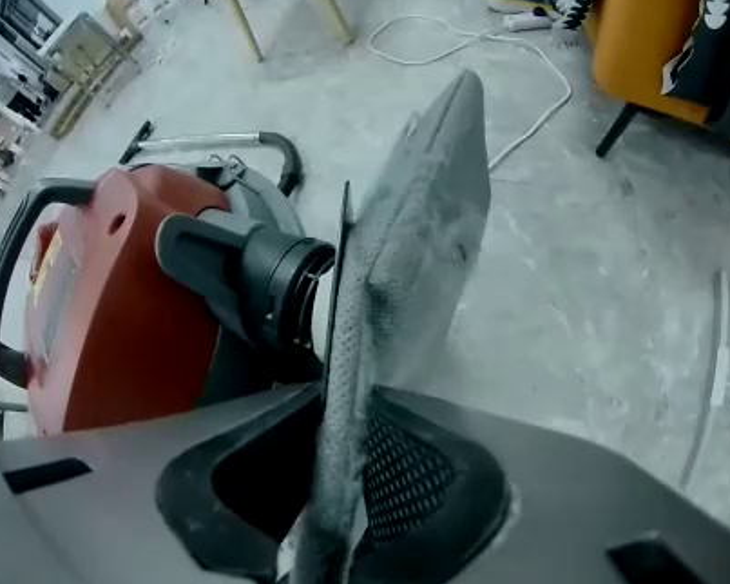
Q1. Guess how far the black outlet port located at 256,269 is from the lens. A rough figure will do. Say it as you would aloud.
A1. Eleven centimetres

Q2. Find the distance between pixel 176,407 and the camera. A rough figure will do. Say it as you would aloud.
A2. Twelve centimetres

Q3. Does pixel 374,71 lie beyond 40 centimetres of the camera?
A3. Yep

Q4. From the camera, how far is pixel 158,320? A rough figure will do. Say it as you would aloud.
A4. Ten centimetres

